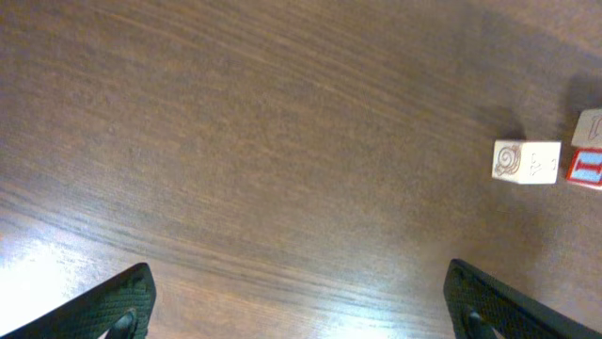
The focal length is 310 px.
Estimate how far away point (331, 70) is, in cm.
22.9
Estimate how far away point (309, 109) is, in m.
0.231
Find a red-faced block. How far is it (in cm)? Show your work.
Position in the image: (584, 174)
Edge pixels: (584, 149), (584, 185)
Span in pixels = 185 − 149 = 36 px
Actual span ≈ 3.0 cm
Depth = focal length × actual span / span in pixels = 310 × 3.0 / 36 = 25.8 cm
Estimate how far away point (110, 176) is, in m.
0.225
